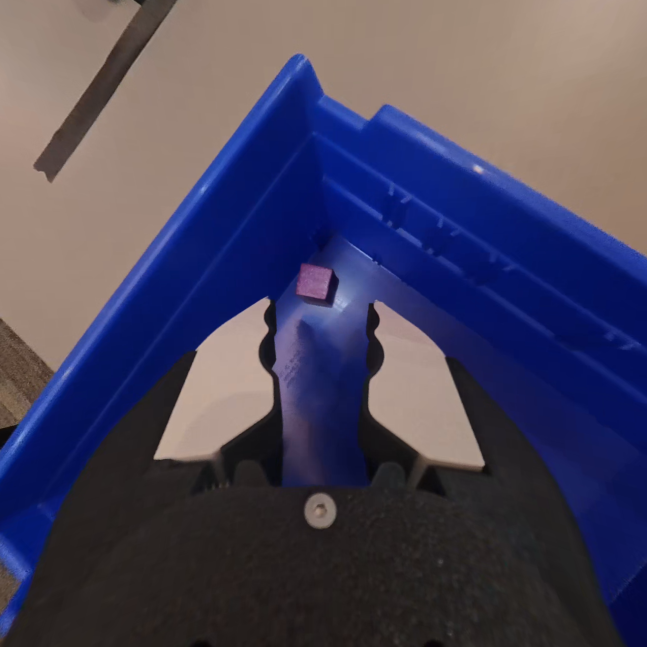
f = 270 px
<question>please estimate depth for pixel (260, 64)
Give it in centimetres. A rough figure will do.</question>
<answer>Somewhere near 20 cm.</answer>
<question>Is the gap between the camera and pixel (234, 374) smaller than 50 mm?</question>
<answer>no</answer>
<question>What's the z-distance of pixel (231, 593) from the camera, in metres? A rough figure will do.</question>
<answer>0.04 m or so.</answer>
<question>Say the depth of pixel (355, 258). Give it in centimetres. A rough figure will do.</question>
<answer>Depth: 18 cm.</answer>
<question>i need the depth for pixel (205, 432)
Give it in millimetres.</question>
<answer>66 mm from the camera.</answer>
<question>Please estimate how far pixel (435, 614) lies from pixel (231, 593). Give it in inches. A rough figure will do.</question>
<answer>Close to 1 in.</answer>
